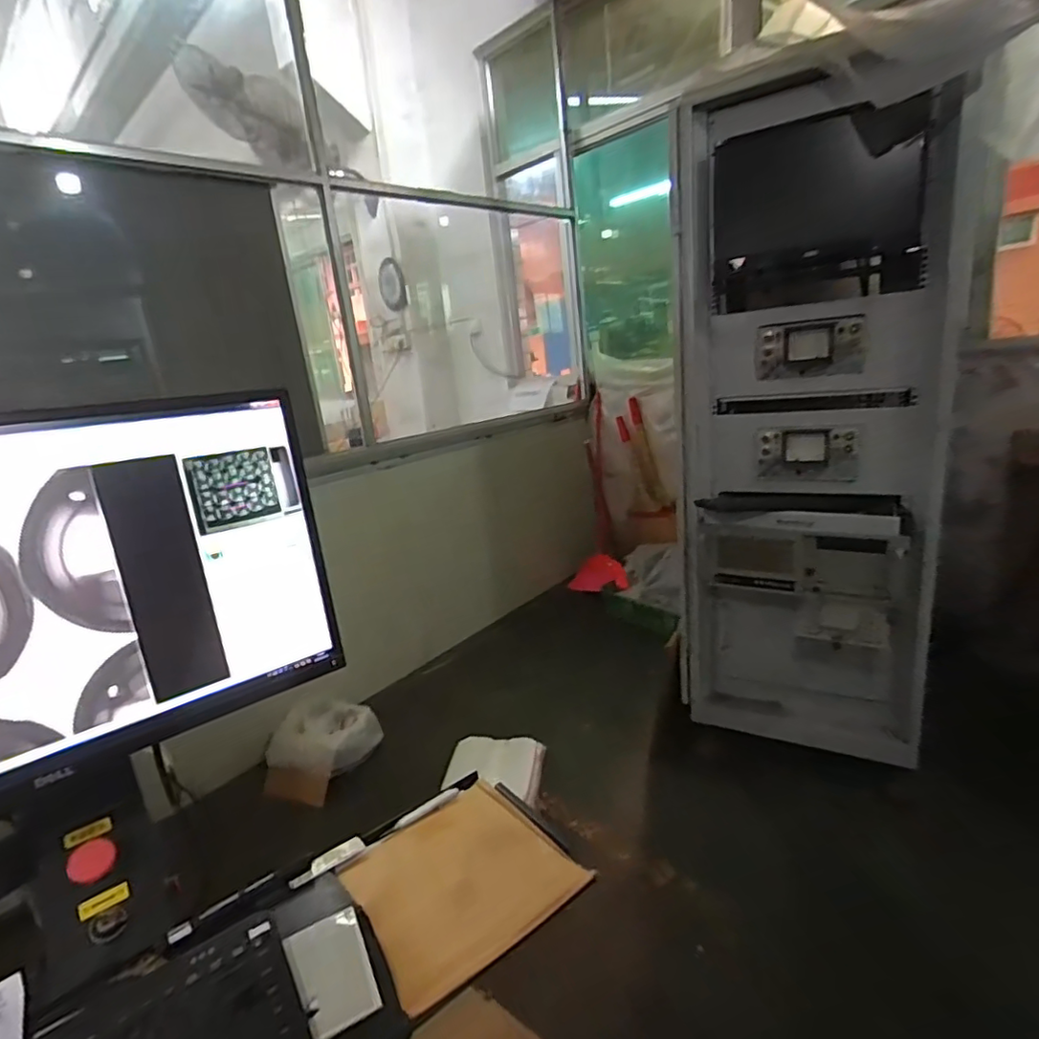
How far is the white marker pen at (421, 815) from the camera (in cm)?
68.8
